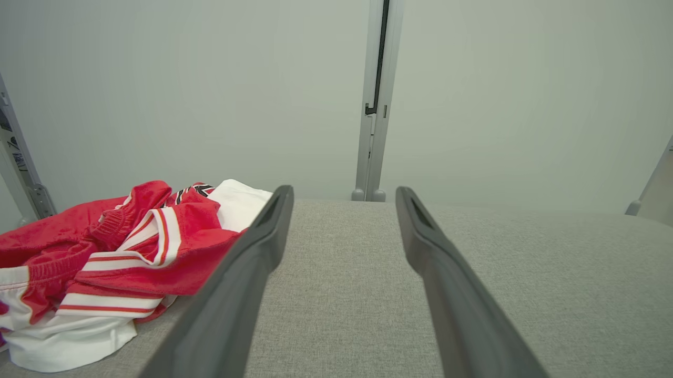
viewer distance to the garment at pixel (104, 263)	0.21 metres.
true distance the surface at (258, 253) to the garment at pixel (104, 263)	0.23 metres.
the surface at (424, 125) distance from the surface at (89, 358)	0.76 metres.
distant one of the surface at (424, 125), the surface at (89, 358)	The surface at (424, 125).
